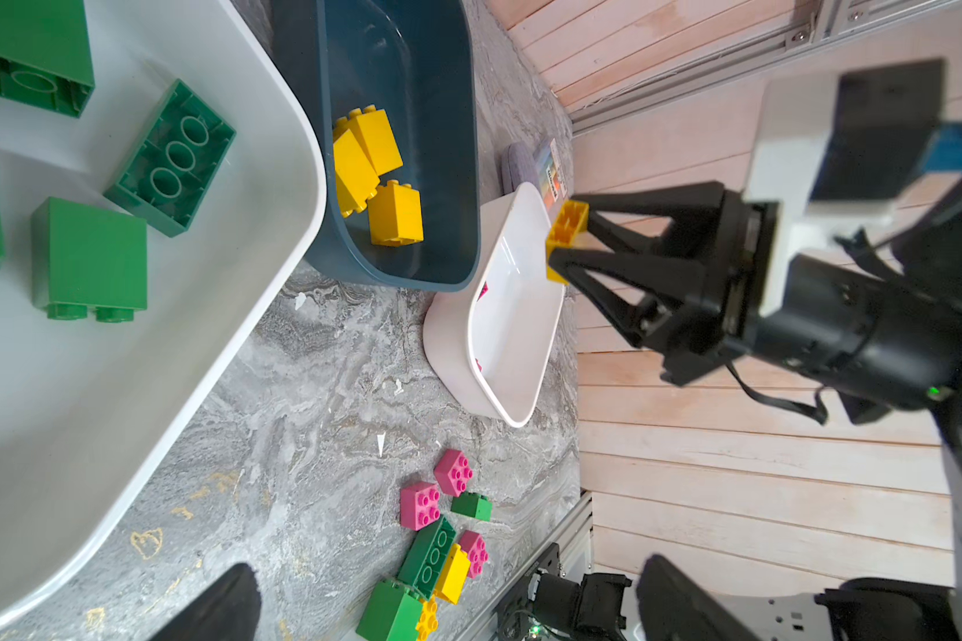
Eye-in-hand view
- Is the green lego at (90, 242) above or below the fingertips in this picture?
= above
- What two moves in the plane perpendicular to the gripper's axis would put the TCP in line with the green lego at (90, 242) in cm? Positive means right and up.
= [-14.3, +5.6]
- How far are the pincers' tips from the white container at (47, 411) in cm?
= 19.3
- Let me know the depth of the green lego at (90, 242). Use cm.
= 15.8
